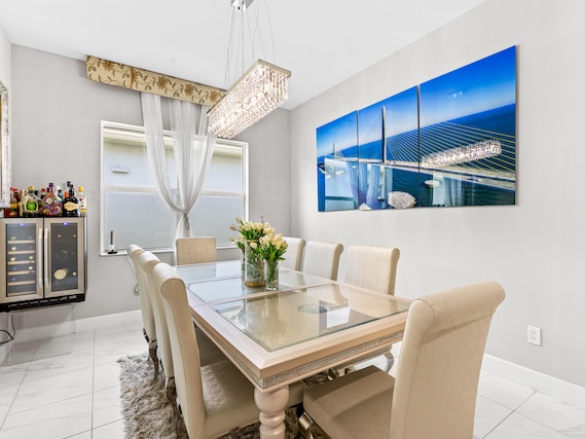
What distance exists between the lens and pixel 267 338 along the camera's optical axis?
118 centimetres

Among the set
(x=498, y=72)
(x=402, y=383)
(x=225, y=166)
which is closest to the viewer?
(x=402, y=383)

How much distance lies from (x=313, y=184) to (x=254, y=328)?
3018 mm

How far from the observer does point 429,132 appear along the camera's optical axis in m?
2.61

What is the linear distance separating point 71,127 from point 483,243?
4.02 metres

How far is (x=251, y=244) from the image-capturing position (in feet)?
6.12

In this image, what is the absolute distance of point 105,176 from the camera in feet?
11.1

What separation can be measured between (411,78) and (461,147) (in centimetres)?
89

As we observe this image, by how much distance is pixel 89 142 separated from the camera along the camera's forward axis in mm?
3228

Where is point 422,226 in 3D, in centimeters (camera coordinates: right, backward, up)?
(118, -270, -6)

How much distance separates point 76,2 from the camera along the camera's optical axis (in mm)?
2313

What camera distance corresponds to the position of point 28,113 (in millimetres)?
2945

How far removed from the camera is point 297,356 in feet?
3.40

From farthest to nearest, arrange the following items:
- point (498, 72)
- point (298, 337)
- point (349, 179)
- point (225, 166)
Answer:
point (225, 166)
point (349, 179)
point (498, 72)
point (298, 337)

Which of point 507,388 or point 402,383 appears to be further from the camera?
point 507,388

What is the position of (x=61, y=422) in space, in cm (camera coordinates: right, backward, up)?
(-133, -174, -117)

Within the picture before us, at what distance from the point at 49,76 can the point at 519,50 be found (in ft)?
13.6

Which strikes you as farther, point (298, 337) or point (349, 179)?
point (349, 179)

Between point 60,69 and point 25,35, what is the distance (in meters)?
0.36

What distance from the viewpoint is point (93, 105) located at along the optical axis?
10.6 feet

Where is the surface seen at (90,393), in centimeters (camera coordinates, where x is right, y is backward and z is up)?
(-135, -203, -117)

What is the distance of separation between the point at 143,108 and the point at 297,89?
188cm

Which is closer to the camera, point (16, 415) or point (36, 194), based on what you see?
point (16, 415)
